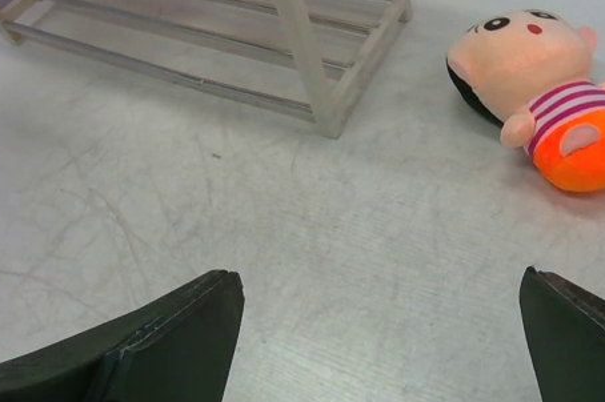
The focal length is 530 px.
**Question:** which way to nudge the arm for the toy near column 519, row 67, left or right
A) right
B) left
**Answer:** A) right

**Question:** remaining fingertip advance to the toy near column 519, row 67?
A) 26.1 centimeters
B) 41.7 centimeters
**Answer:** A) 26.1 centimeters

